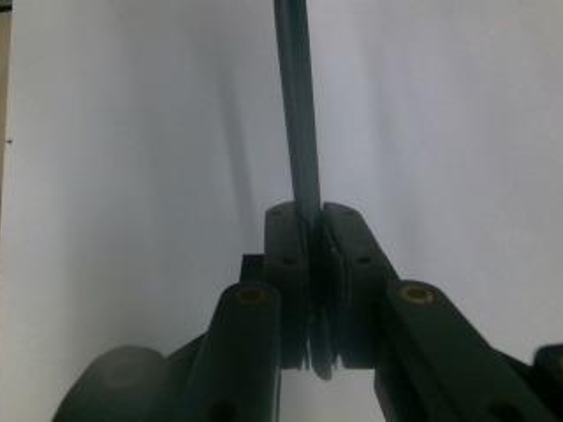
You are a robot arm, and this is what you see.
In the depth comparison of pixel (252, 130) and the pen located at (296, 106), the closer one is the pen located at (296, 106).
A string stretched from pixel (461, 46) to pixel (252, 130) would measure 10.9cm.
Ranking pixel (46, 380) and pixel (319, 57) by depth, the farther comes out as pixel (319, 57).
For pixel (461, 46) versus pixel (519, 294), closer to the camera is pixel (519, 294).
